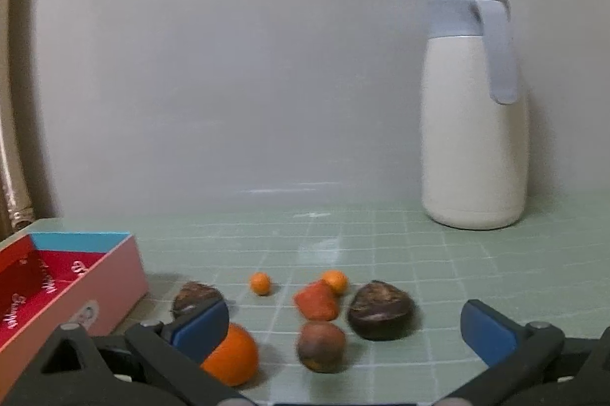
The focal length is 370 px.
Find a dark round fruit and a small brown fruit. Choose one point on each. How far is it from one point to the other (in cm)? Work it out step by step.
Dark round fruit: at (380, 310), depth ≈ 22.8 cm
Small brown fruit: at (321, 346), depth ≈ 19.9 cm
Gap across the image ≈ 3.8 cm
Depth gap = 22.8 - 19.9 = 2.9 cm
Straight-line distance = sqrt(gap across the image^2 + depth gap^2) = sqrt(3.8^2 + 2.9^2) = 4.8 cm
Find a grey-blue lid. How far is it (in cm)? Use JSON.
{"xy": [454, 18], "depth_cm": 32.7}
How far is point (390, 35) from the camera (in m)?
0.448
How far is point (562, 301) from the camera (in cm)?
24.7
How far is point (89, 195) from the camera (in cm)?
57.2
